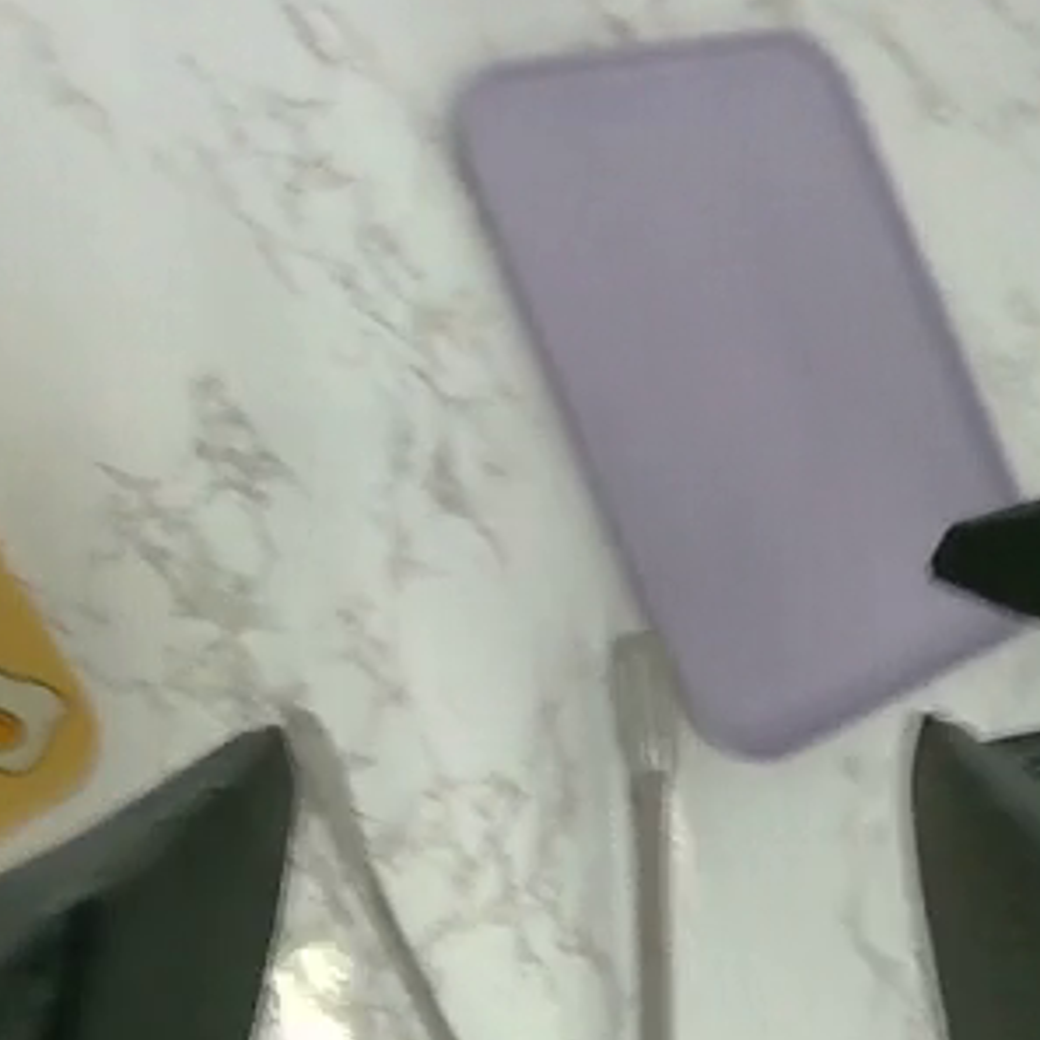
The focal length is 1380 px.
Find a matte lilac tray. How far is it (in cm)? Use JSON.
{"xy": [723, 292], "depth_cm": 60.5}
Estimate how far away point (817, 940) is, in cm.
56.0
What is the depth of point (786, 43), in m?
0.656
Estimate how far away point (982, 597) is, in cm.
29.4
